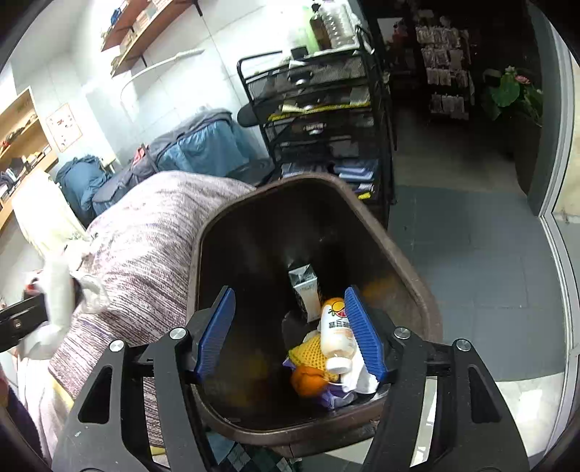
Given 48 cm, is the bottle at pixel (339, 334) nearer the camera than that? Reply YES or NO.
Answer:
YES
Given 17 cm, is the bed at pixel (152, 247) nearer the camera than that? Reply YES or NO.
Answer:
NO
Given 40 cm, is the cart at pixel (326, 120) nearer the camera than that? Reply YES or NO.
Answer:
NO
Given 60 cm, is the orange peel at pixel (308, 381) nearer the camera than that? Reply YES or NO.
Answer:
YES
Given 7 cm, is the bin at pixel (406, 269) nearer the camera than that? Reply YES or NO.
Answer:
NO
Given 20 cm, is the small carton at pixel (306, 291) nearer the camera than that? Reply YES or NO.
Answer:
NO
